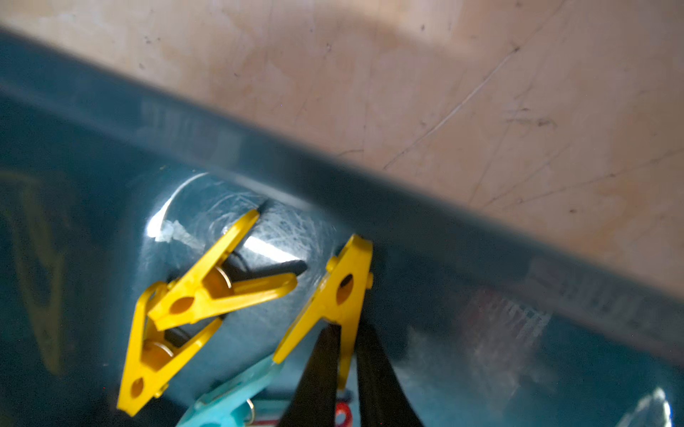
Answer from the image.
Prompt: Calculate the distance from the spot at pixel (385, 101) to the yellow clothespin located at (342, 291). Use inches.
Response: 2.6 inches.

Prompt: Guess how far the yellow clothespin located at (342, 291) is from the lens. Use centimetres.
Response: 8.8 centimetres.

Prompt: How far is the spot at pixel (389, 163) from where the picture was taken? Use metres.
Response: 0.089 metres.

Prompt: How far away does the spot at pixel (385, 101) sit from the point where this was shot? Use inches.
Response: 3.3 inches.

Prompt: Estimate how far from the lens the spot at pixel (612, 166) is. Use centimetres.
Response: 8.3 centimetres.

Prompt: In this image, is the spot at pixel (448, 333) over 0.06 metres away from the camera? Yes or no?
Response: Yes.

